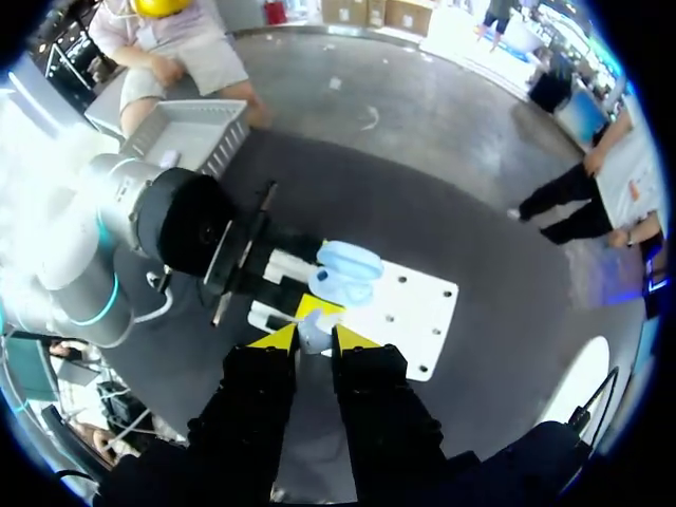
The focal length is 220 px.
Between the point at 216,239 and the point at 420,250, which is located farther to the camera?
the point at 420,250

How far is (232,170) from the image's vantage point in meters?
0.383

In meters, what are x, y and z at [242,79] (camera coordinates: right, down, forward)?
(-0.332, -0.673, 0.670)

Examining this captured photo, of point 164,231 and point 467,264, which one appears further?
point 467,264

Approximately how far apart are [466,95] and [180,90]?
132.6 centimetres

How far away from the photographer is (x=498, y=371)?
26.0 centimetres

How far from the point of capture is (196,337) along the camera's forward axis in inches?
12.28

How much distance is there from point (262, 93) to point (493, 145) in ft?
3.592

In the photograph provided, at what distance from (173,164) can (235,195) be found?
0.207 m

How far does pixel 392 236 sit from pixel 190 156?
45.2 centimetres

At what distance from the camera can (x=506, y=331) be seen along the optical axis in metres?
0.278

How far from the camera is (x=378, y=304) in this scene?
0.308 meters

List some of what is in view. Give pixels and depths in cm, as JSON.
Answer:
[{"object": "case", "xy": [350, 270], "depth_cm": 15.5}]

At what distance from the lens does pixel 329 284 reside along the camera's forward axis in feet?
0.520

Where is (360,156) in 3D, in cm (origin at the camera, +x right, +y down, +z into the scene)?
(6.4, -16.1, 37.5)

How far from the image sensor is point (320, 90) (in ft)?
2.707

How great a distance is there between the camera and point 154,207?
0.102m

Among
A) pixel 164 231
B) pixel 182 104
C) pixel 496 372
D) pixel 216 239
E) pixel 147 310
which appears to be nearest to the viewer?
pixel 164 231
